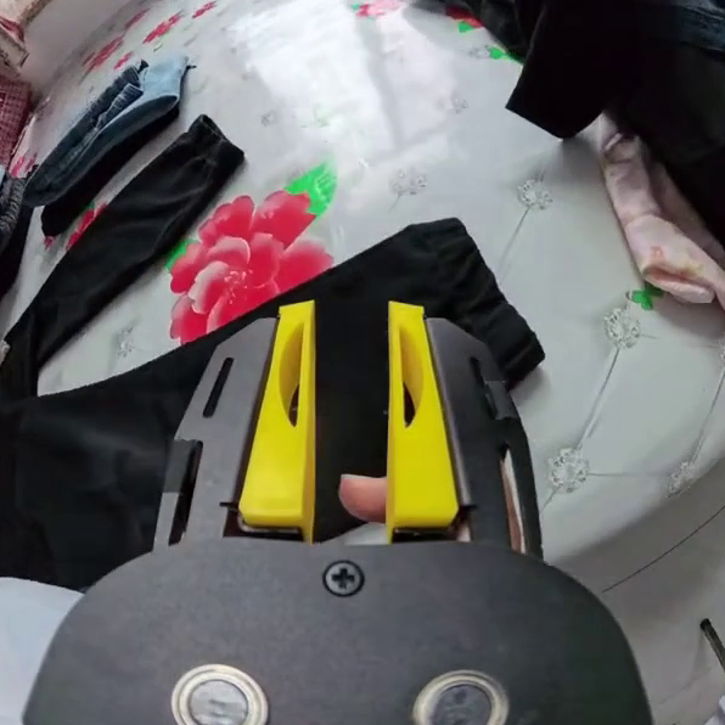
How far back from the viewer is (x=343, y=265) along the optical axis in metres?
0.286

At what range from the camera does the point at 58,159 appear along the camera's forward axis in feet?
1.246

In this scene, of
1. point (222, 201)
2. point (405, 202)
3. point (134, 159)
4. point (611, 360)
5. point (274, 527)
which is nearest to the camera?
point (274, 527)

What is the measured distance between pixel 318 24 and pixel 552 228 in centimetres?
51.5

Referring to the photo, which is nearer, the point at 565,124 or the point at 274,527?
the point at 274,527

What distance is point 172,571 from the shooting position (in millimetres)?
47

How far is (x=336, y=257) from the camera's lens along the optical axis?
0.995 ft

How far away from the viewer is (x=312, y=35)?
0.381m

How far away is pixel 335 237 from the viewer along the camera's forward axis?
30.7 centimetres

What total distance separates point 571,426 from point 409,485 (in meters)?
0.224

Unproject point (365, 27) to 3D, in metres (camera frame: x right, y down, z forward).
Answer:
(0.017, -0.501, 0.357)

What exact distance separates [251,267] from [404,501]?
0.314m

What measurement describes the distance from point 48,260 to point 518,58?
864 mm

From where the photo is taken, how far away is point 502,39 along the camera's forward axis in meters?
0.285

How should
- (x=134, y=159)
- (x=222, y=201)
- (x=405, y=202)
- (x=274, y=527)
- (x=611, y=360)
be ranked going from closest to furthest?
(x=274, y=527)
(x=611, y=360)
(x=405, y=202)
(x=222, y=201)
(x=134, y=159)

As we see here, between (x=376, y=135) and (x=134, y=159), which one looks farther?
(x=134, y=159)

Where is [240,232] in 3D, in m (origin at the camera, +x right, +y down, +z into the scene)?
(-0.134, -0.140, 0.339)

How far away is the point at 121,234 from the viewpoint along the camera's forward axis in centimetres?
39.6

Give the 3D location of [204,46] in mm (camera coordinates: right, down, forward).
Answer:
(-323, -654, 465)

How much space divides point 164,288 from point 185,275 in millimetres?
35

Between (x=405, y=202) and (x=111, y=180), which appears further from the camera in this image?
(x=111, y=180)

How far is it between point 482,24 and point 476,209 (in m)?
0.333

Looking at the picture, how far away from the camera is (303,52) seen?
0.376m
